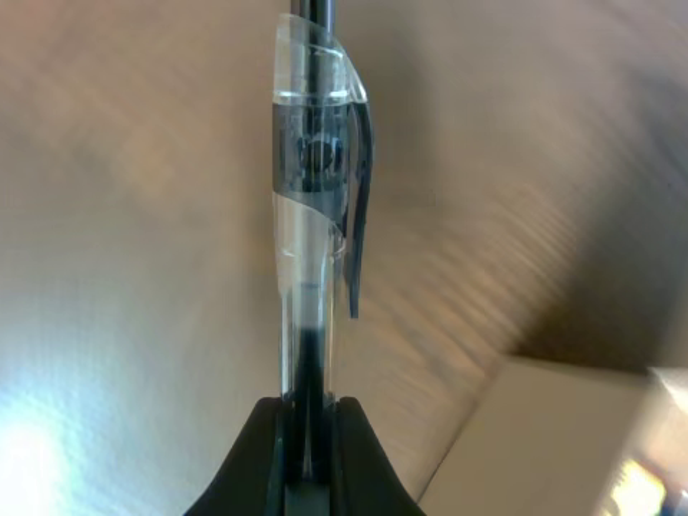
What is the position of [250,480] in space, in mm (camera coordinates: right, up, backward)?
(-13, -30, -61)

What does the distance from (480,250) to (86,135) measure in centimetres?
22.9

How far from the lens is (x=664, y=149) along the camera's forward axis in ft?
1.14

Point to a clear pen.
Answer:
[310, 171]

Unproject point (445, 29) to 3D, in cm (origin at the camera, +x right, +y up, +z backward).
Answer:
(6.2, 14.2, -29.3)

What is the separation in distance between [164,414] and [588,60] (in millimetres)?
348

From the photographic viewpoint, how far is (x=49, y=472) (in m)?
0.20

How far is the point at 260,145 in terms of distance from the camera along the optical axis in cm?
24.9

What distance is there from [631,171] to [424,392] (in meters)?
0.21

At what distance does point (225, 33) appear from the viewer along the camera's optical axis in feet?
0.81

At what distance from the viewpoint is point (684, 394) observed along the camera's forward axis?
13.30 inches

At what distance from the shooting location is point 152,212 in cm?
22.8

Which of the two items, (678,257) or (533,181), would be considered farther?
(678,257)

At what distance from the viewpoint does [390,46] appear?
0.918 ft

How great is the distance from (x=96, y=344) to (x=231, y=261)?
3.03 inches

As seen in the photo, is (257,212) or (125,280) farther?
(257,212)

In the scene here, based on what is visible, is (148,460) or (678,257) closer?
(148,460)

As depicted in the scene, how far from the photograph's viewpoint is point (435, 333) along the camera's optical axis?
277mm
